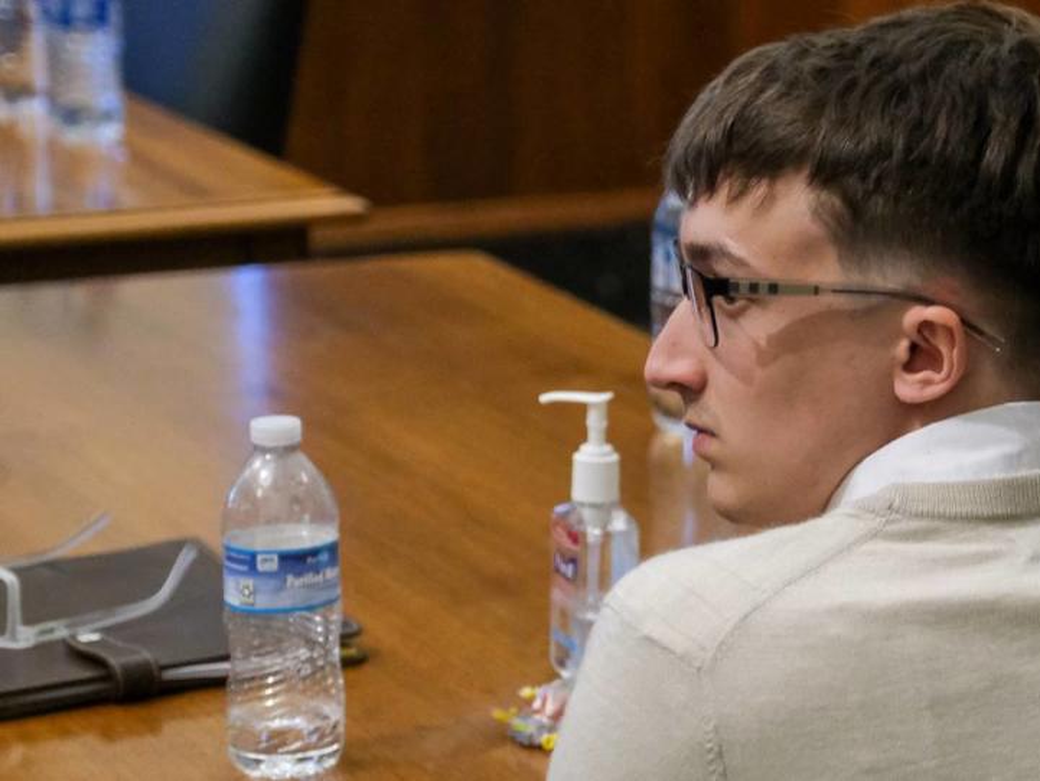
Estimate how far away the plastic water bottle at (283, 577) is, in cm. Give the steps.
Edges: (277, 415), (288, 780)
Real span ≈ 19.5 cm
Apparent span = √((288 − 277)² + (780 − 415)²) = 365 px
Focal length ≈ 7710 px
Depth = focal length × real span ÷ apparent span = 7710 × 19.5 ÷ 365 = 411.9 cm
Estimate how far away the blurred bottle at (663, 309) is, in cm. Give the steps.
Edges: (667, 191), (666, 429)
Real span ≈ 14.4 cm
Apparent span = √((667 − 666)² + (429 − 191)²) = 238 px
Depth = focal length × real span ÷ apparent span = 7710 × 14.4 ÷ 238 = 466.5 cm
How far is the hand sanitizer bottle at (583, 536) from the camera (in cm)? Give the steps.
Edges: (558, 390), (571, 681)
Real span ≈ 15.9 cm
Apparent span = √((571 − 558)² + (681 − 390)²) = 291 px
Depth = focal length × real span ÷ apparent span = 7710 × 15.9 ÷ 291 = 421.3 cm
